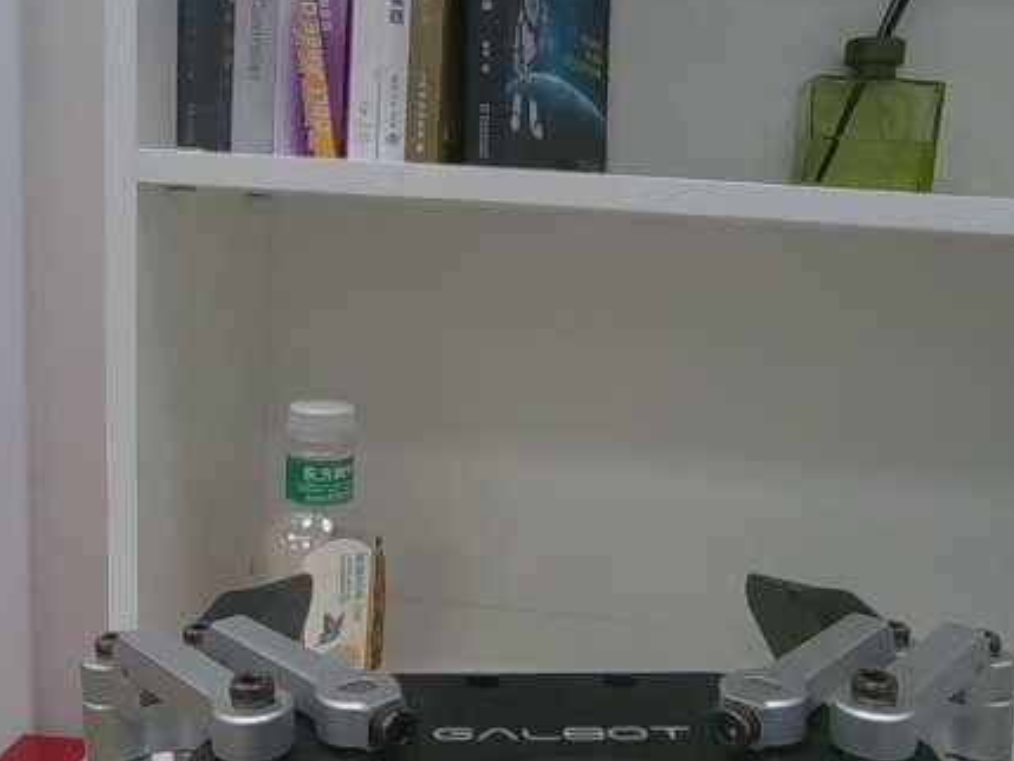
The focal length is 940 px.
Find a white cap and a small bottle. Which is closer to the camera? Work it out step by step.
White cap: at (303, 419), depth ~ 41.2 cm
Small bottle: at (871, 124), depth ~ 62.8 cm
Depths: 41.2 < 62.8
Answer: white cap
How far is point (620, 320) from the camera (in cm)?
70.3
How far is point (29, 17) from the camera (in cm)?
71.1
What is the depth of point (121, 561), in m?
0.391
